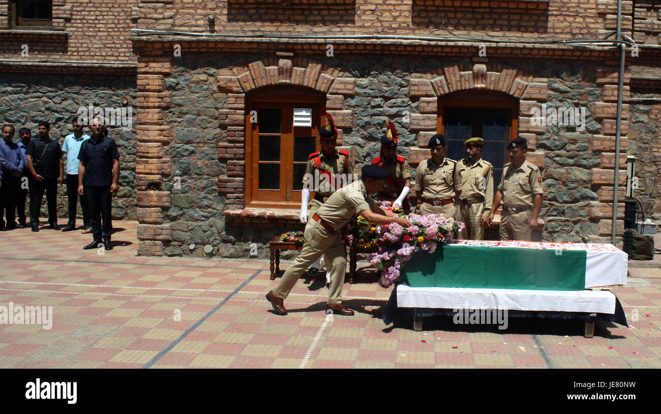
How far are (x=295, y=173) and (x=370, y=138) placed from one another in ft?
4.56

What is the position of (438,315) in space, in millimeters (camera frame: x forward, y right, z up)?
(5969, 1156, -1159)

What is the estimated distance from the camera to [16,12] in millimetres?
12969

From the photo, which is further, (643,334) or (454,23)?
(454,23)

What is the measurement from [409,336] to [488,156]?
173 inches

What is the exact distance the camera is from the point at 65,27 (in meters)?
12.7

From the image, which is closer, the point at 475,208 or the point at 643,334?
the point at 643,334

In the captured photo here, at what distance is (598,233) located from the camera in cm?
899

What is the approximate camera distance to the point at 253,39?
348 inches

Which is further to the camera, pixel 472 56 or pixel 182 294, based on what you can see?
pixel 472 56

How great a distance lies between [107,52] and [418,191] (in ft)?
27.7

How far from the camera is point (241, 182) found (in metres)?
9.16

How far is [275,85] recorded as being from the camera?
9.07m

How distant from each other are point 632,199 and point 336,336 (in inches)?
277

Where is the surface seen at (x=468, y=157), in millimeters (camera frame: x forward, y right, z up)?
(7742, 1916, 691)

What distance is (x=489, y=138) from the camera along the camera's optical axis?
30.1 feet

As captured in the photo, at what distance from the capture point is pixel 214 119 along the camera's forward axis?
360 inches

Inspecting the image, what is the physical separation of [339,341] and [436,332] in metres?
1.10

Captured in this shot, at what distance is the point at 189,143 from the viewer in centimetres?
921

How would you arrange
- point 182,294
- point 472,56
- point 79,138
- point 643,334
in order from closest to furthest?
1. point 643,334
2. point 182,294
3. point 472,56
4. point 79,138

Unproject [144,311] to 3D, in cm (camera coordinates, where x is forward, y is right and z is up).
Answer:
(651, -217, -122)

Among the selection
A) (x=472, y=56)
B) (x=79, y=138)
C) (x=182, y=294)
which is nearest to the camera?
(x=182, y=294)

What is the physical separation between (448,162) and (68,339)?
515cm
